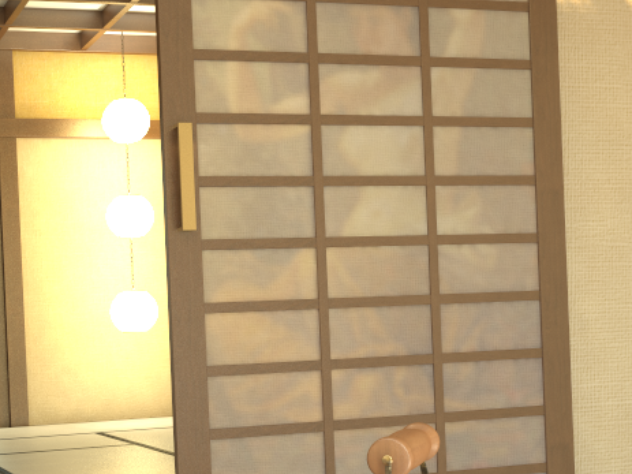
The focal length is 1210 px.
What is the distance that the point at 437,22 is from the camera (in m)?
3.82

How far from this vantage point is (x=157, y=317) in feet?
31.5

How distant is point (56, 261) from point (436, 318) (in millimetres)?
6049

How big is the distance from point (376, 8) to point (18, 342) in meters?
6.05

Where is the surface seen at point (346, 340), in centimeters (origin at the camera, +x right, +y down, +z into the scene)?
(9, 31, 361)

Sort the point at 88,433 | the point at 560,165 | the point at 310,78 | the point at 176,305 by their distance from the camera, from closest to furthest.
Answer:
the point at 176,305
the point at 310,78
the point at 560,165
the point at 88,433

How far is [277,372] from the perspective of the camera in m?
3.51

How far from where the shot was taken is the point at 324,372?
3566 mm

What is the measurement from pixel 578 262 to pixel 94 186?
19.7 ft

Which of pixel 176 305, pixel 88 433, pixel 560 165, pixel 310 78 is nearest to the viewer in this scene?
pixel 176 305

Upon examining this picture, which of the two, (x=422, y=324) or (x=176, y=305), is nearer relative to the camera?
(x=176, y=305)

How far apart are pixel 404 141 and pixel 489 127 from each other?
300 mm

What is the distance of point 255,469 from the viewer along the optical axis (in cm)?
346

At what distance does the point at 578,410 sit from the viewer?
160 inches

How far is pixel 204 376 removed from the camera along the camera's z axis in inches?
134

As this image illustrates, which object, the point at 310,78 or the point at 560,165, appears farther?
the point at 560,165

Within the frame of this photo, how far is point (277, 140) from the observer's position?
3569mm

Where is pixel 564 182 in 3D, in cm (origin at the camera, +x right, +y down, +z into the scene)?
(80, -17, 410)

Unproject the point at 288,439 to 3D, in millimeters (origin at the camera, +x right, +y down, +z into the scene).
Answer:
(-78, 588, 3509)

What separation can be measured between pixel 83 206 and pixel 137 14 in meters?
1.55

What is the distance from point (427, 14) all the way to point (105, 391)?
244 inches

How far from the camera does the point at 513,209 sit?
3.89 meters

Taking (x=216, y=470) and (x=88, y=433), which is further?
(x=88, y=433)
